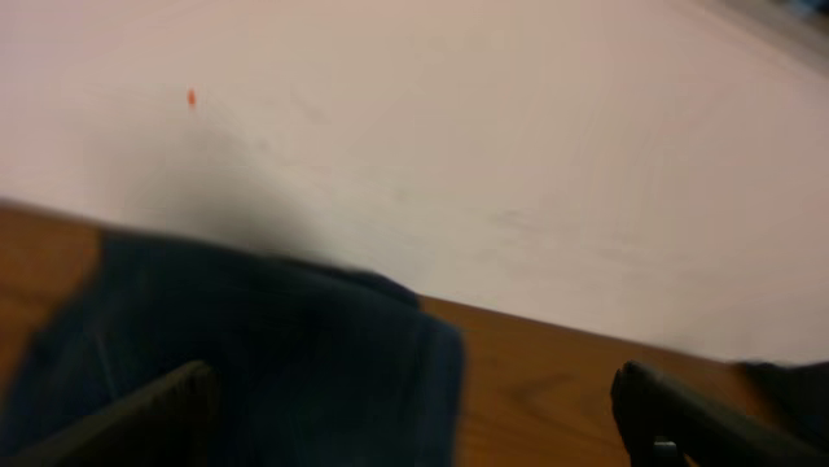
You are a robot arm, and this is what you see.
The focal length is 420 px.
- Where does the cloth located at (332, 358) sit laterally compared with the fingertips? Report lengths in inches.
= left: 2.6
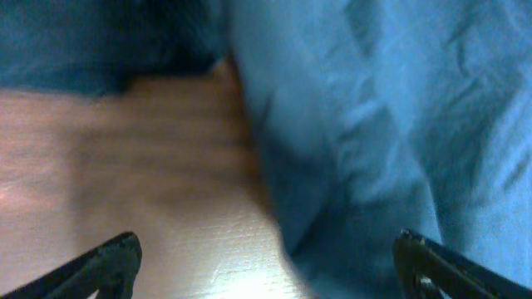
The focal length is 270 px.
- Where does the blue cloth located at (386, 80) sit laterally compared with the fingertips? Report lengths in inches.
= right: 3.1
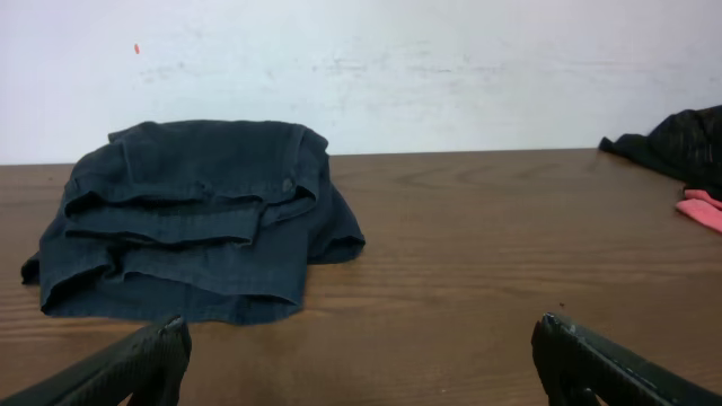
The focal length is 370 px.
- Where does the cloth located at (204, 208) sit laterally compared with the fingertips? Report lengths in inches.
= left: 6.2
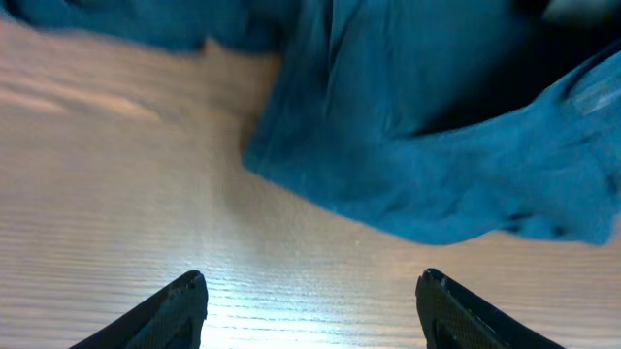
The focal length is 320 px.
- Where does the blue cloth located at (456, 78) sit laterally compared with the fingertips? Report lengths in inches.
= right: 4.6
